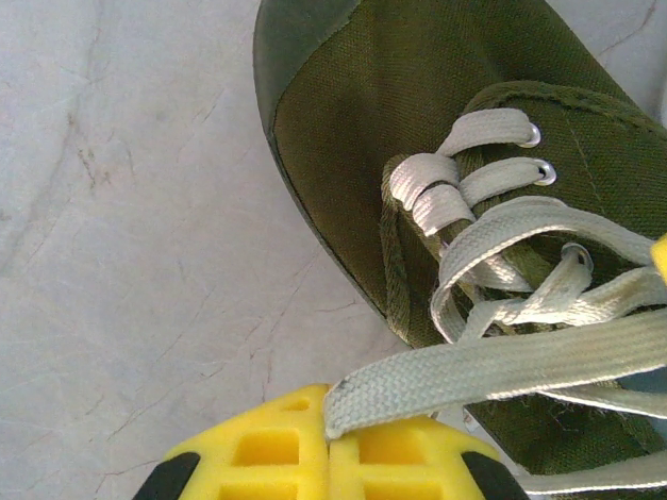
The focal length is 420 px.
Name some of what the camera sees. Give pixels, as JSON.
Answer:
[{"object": "flat grey-beige lace", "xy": [493, 366]}]

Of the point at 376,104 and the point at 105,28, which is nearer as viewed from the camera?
the point at 376,104

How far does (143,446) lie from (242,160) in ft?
0.447

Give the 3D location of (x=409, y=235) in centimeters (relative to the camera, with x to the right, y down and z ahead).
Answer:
(2.4, -0.5, 13.5)

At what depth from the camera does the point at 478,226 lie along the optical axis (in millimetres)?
90

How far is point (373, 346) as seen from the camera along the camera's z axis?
0.165 m

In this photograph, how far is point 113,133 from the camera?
20.2 cm

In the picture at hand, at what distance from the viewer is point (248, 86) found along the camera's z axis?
186 mm

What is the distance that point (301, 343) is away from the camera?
0.563 ft

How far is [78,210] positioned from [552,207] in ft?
0.682

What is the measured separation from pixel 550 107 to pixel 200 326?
0.154 meters

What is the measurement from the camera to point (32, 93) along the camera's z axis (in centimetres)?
21.6

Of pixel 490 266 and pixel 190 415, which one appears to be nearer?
pixel 490 266

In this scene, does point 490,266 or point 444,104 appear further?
point 444,104

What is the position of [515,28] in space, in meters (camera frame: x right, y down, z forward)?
(0.053, -0.065, 0.122)

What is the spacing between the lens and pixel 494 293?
91 millimetres

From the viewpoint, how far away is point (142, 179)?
0.642 ft

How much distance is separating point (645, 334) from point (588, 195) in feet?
0.133
